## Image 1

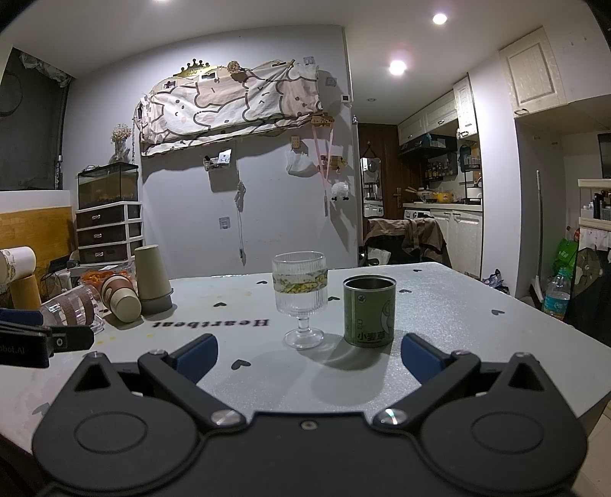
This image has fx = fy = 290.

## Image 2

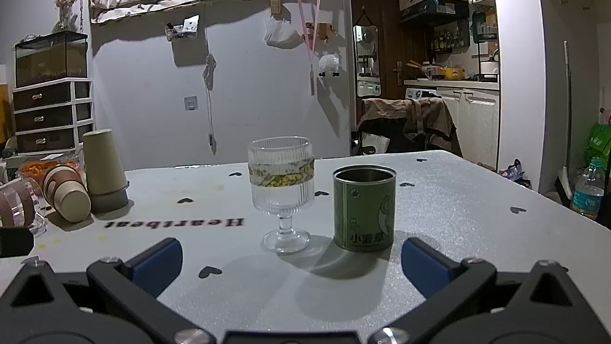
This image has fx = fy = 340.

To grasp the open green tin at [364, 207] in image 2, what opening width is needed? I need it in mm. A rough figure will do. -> approximately 66 mm
